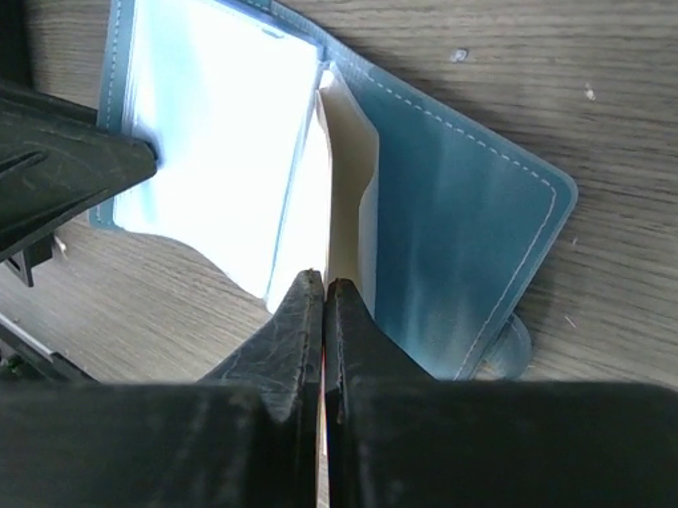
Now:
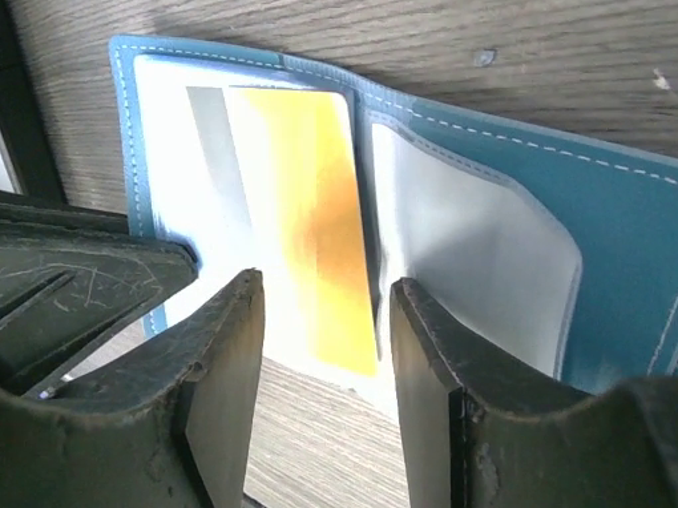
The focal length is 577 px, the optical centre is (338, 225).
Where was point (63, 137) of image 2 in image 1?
[48, 74]
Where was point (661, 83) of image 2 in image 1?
[589, 94]
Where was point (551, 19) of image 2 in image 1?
[515, 32]
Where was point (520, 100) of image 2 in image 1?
[482, 94]
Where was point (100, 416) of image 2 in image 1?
on the gripper
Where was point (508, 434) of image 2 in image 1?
on the gripper
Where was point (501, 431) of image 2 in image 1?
on the gripper
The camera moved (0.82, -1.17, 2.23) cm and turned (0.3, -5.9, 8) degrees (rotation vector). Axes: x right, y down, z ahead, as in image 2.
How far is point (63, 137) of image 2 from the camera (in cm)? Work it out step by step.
Match in image 1: (48, 74)
Lens distortion: small
With the camera's turn undone = (48, 74) rotated by (-0.3, 5.9, -8) degrees = (102, 120)
Shift in x = 102 - 63 = 39 px
Pixels from centre = 102 - 338 = -236 px
Depth = (focal length · move right - pixels from centre · move ahead) / shift = (577 · 0.82 - (-236) · 2.23) / 39 = (473.14 - (-526.28)) / 39 = 999.42 / 39 = 25.6 cm
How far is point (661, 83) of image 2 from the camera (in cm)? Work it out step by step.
Match in image 1: (589, 94)
Lens distortion: small
With the camera's turn undone = (589, 94) rotated by (-0.3, 5.9, -8) degrees = (641, 51)
Shift in y = 51 - 83 = -32 px
Pixels from centre = 51 - 225 = -174 px
Depth = (focal length · move down - pixels from centre · move ahead) / shift = (577 · (-1.17) - (-174) · 2.23) / (-32) = (-675.09 - (-388.02)) / (-32) = -287.07 / (-32) = 9.0 cm
